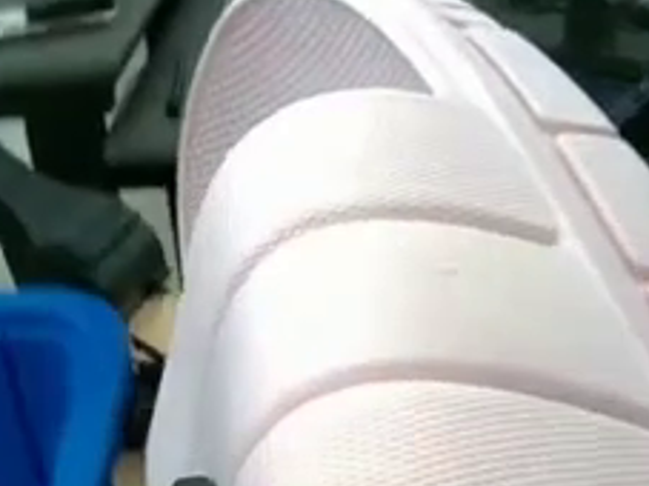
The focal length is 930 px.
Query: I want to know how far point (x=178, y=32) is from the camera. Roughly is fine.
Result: About 101 cm.
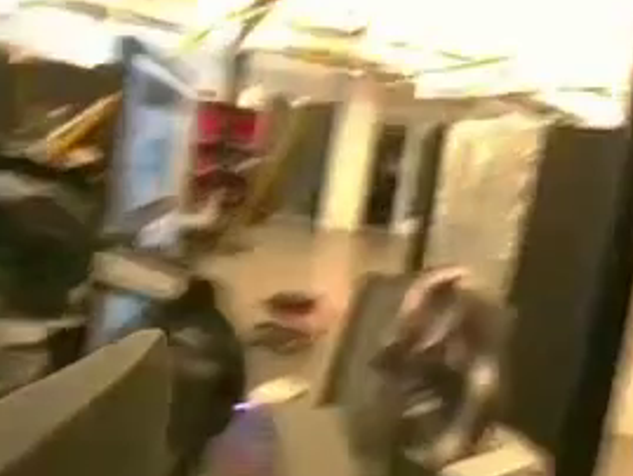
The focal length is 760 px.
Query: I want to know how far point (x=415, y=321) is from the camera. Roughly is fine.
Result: About 195 cm.
